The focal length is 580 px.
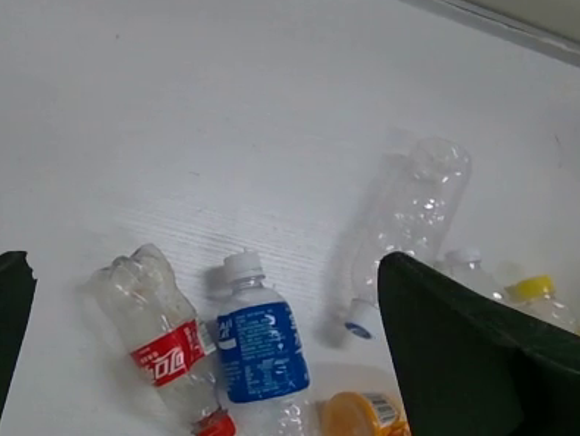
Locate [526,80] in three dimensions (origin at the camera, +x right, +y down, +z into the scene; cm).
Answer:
(28.8, -17.0, 73.3)

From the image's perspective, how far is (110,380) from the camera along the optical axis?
1.444ft

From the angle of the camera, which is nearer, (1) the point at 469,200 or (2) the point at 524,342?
(2) the point at 524,342

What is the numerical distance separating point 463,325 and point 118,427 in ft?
1.30

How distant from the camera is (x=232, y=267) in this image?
0.48m

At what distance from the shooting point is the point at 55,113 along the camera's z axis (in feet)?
1.55

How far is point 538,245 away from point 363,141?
23.4 cm

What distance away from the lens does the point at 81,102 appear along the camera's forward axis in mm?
486

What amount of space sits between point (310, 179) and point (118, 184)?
0.610 feet

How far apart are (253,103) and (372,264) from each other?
0.19 m

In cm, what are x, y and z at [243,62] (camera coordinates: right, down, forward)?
(-4.8, -15.5, 56.6)

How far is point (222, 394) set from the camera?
0.47 m

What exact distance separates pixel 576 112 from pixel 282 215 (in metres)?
0.44

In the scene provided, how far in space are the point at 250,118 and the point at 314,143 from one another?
0.230 feet

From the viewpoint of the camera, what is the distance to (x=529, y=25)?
2.543 ft

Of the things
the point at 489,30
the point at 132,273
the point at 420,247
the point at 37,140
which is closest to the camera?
the point at 132,273

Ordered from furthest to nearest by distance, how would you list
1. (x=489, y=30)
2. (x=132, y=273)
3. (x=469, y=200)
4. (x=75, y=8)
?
(x=489, y=30) → (x=469, y=200) → (x=75, y=8) → (x=132, y=273)

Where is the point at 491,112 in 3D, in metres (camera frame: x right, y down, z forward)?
(0.231, -0.123, 0.690)

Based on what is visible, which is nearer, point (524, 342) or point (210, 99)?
point (524, 342)

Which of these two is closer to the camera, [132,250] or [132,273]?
[132,273]

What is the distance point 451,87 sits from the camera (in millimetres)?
675

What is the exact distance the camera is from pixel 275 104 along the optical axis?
56.8 cm

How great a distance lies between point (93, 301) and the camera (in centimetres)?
44.9
